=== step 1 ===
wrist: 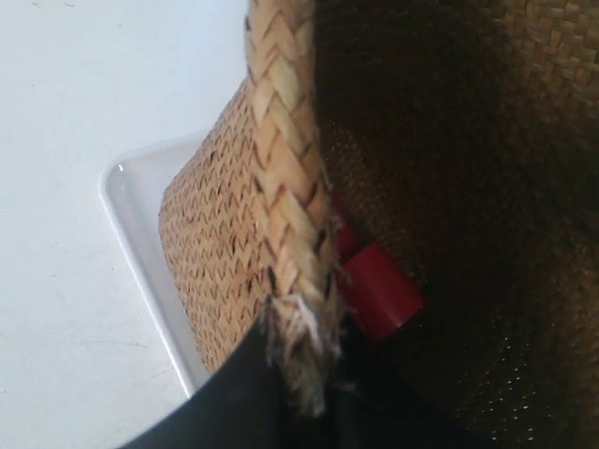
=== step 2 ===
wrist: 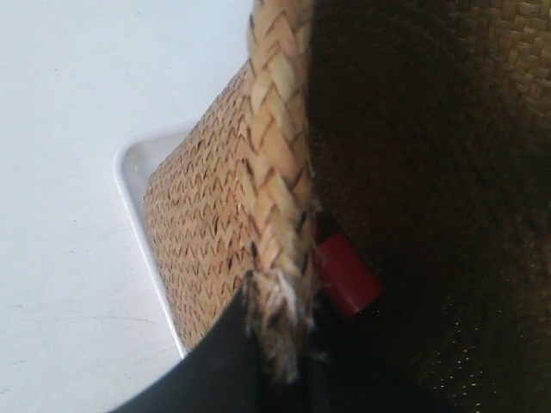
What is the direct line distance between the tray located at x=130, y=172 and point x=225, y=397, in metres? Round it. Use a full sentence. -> From the tray located at x=130, y=172 to point x=225, y=397 it is 0.30 m.
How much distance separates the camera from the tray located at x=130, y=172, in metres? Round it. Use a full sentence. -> Along the camera's viewing axis, the tray located at x=130, y=172 is 0.34 m out.
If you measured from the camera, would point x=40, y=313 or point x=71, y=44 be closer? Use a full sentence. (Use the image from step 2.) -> Between point x=40, y=313 and point x=71, y=44, the one closer to the camera is point x=40, y=313.
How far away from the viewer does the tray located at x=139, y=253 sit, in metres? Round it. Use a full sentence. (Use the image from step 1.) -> Relative to the camera, the tray located at x=139, y=253 sits at a depth of 0.34 m.
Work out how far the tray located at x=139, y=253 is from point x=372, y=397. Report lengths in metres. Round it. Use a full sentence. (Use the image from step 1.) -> The straight-line distance between the tray located at x=139, y=253 and point x=372, y=397 is 0.29 m.
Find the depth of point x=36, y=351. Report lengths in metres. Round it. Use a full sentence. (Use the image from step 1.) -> In camera coordinates, point x=36, y=351 has a depth of 0.31 m.
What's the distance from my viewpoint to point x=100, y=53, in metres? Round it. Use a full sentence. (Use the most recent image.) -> The z-distance from the camera to point x=100, y=53 is 0.39 m.
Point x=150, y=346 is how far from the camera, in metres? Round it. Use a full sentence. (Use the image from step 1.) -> Along the camera's viewing axis, point x=150, y=346 is 0.33 m out.
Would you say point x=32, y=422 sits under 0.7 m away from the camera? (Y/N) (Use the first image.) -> Y.
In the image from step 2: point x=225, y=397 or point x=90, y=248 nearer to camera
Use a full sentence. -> Between point x=225, y=397 and point x=90, y=248, the one that comes first in depth is point x=225, y=397.
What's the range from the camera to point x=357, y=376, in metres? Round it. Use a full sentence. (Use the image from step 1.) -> Along the camera's viewing axis, point x=357, y=376 is 0.08 m out.
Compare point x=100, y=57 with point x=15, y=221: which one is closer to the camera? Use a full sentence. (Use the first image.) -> Checking point x=100, y=57 against point x=15, y=221, the one with less depth is point x=15, y=221.
